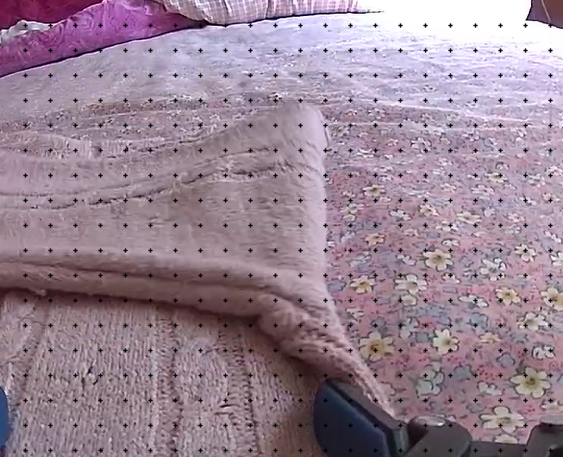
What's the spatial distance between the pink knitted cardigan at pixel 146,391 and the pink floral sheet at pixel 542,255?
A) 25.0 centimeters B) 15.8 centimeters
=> B
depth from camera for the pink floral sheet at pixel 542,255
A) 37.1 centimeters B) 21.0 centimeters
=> B
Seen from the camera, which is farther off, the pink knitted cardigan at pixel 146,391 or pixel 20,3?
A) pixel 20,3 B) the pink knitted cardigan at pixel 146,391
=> A
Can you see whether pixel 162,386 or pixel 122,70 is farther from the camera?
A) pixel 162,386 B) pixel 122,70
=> B
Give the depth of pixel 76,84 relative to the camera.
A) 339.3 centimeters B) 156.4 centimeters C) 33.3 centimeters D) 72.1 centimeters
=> D
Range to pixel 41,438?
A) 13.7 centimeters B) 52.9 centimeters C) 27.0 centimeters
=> A
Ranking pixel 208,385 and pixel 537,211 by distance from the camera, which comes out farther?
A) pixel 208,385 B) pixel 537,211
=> B
